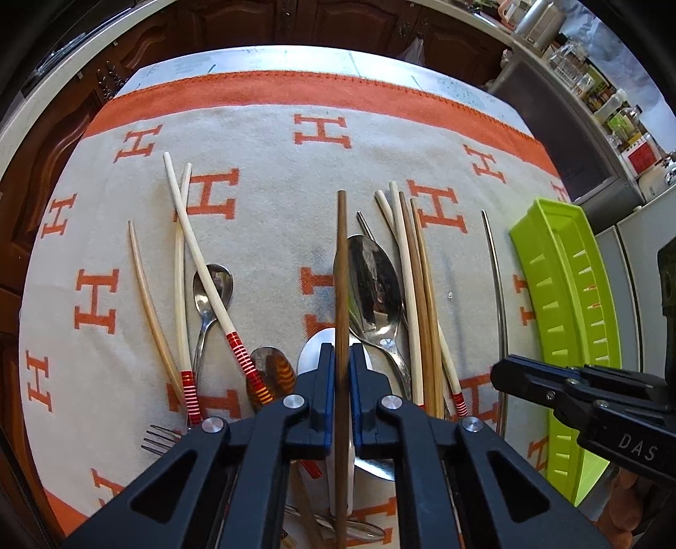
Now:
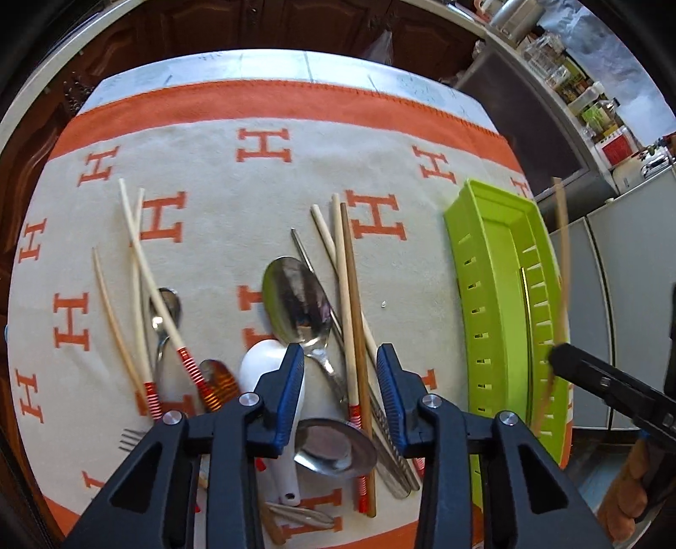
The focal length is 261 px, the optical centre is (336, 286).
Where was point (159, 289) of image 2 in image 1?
[208, 266]
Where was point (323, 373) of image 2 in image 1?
[392, 367]
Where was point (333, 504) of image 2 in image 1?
[386, 514]
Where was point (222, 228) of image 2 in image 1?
[281, 207]
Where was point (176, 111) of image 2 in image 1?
[224, 95]
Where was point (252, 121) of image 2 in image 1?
[306, 108]
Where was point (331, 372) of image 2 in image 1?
[399, 366]
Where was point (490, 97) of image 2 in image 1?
[521, 104]
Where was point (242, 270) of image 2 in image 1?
[304, 251]
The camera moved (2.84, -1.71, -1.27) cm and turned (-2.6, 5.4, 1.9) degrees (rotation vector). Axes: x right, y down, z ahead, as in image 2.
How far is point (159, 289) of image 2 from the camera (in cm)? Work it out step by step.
Same point in image 1: (208, 266)
Lens distortion: too large to triangulate
Depth ≈ 14.4 cm
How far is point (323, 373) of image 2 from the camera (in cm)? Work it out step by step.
Same point in image 1: (392, 367)
Lens distortion: small
With the camera's turn undone = (392, 367) rotated by (2.6, -5.4, -1.9) degrees = (369, 352)
Disparity in x = 369 − 323 = 46 px
Pixels from centre = 369 − 336 = 33 px
Depth = (focal length × move right − pixels from centre × move ahead) ÷ disparity = (261 × 2.84 − 33 × (-1.27)) ÷ 46 = (741.24 − (-41.91)) ÷ 46 = 783.15 ÷ 46 = 17.0 cm
